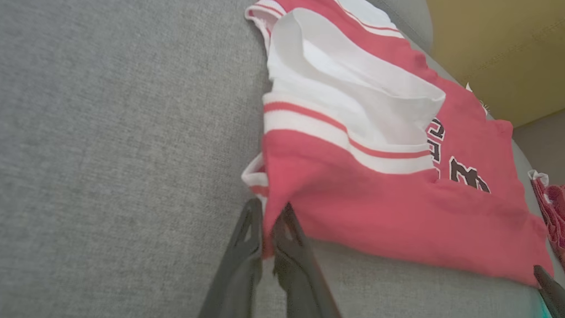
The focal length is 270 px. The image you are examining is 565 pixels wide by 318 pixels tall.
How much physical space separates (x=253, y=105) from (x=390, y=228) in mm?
104

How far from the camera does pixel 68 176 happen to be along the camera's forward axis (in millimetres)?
91

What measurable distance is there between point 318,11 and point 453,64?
1.880 ft

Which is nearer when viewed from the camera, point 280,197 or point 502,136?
point 280,197

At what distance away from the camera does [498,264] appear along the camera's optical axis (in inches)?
9.53

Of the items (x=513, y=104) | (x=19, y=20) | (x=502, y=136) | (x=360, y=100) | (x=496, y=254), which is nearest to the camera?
(x=19, y=20)

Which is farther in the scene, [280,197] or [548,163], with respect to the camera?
[548,163]

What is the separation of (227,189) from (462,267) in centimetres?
20.2

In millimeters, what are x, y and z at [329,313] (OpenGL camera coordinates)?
(11, -35, -59)

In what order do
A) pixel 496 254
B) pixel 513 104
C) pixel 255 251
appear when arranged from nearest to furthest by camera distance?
1. pixel 255 251
2. pixel 496 254
3. pixel 513 104

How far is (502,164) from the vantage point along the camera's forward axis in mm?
362

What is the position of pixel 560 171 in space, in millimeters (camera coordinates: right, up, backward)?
(682, -30, -667)

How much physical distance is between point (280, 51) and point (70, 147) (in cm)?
12.0

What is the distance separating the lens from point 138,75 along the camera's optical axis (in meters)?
0.120

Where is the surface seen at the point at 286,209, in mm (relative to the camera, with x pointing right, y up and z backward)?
(1, -18, -95)

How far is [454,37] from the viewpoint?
661mm

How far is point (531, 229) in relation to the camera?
12.71 inches

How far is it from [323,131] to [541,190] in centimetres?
57.1

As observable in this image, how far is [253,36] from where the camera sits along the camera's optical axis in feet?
0.571

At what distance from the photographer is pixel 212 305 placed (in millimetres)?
58

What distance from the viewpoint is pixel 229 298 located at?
2.35 inches

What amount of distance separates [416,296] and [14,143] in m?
0.226

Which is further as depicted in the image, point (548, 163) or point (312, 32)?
point (548, 163)
